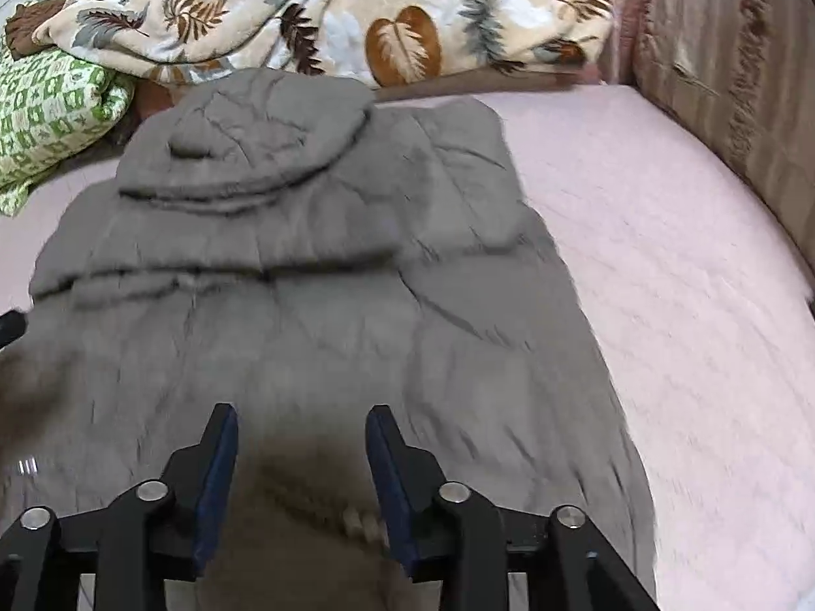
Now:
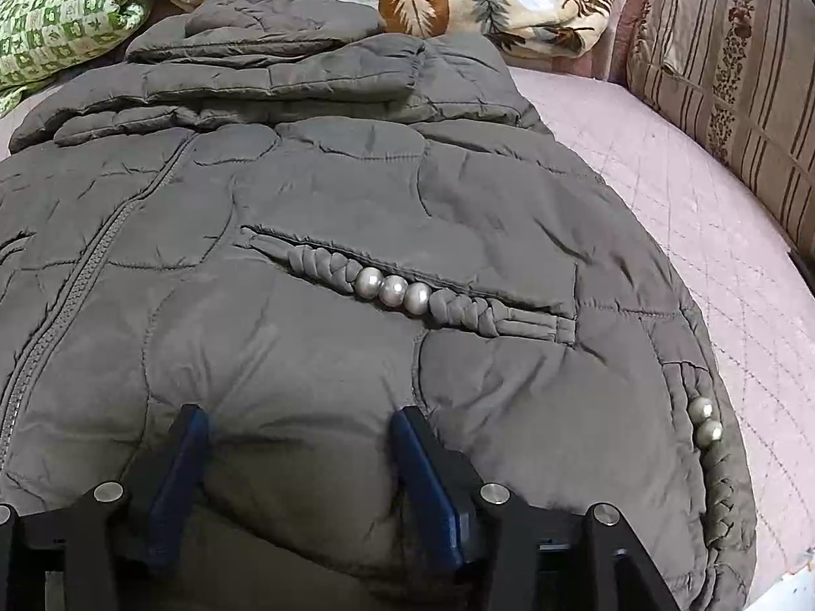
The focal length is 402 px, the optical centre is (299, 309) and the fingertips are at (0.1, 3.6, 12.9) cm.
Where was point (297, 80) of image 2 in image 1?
[284, 252]
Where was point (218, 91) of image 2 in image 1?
[210, 266]
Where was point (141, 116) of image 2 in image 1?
[145, 285]
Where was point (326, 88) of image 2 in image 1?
[314, 260]
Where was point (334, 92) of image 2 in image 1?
[322, 262]
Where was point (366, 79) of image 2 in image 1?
[353, 247]
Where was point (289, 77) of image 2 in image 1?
[276, 247]
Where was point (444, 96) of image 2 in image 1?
[438, 236]
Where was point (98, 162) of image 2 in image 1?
[117, 346]
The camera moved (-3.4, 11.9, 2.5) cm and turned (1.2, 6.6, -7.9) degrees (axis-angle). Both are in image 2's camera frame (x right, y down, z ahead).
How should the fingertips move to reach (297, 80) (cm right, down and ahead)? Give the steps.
Same point in image 1: (284, 252)
Lens distortion: too large to triangulate
Depth by eye ≈ 24.3 cm
Right of the camera ≈ -0.2 cm
Down from the camera ≈ -15.6 cm
Offset = (right, down, depth) − fingertips = (-0.2, -15.6, 24.3) − (0.1, 3.6, 12.9) = (-0.3, -19.2, 11.4) cm
If I closed now, would that point be between the fingertips? no
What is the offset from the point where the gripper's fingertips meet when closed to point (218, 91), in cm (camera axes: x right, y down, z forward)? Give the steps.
Same point in image 1: (210, 266)
Lens distortion: too large to triangulate
Depth by eye ≈ 25.6 cm
Right of the camera ≈ -5.9 cm
Down from the camera ≈ -15.8 cm
Offset = (right, down, depth) − fingertips = (-5.9, -15.8, 25.6) − (0.1, 3.6, 12.9) = (-6.0, -19.4, 12.7) cm
If I closed now, would that point be between the fingertips? no
